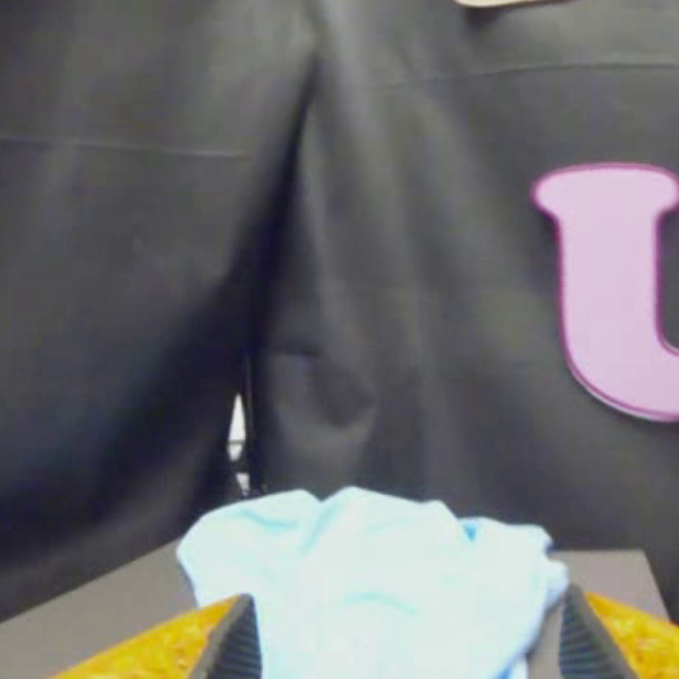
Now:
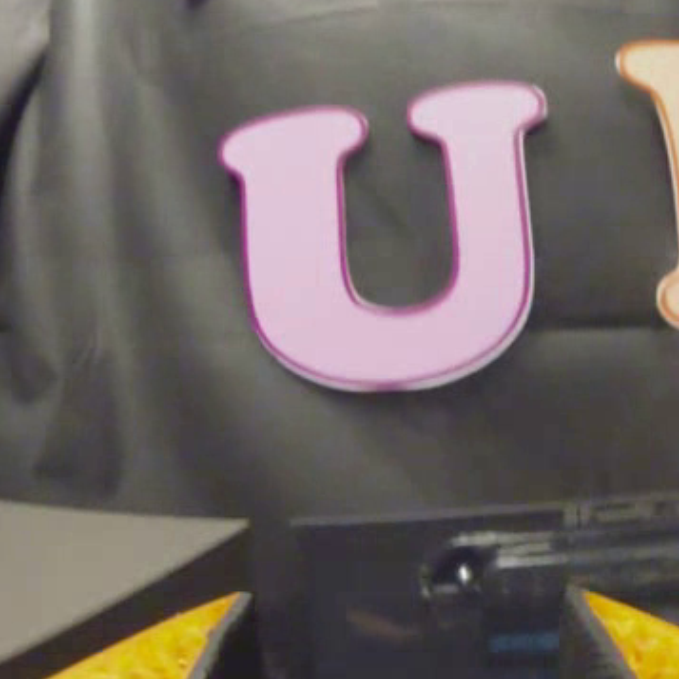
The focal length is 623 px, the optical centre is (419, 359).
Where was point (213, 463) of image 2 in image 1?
[521, 480]
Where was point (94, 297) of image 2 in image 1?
[406, 323]
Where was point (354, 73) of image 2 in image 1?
[663, 131]
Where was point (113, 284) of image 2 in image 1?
[425, 311]
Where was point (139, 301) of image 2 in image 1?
[455, 329]
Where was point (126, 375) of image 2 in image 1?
[439, 398]
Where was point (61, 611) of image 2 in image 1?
hidden
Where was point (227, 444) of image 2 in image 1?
[539, 463]
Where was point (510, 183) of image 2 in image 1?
out of view
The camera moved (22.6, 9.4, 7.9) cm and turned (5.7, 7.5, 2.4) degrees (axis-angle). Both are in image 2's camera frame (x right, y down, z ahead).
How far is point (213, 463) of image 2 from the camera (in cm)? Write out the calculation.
Same point in image 1: (521, 480)
Lens distortion: too large to triangulate
Depth by eye: about 55.1 cm
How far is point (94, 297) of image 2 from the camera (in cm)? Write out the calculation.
Same point in image 1: (406, 323)
Lens distortion: too large to triangulate
Depth by eye: about 56.0 cm
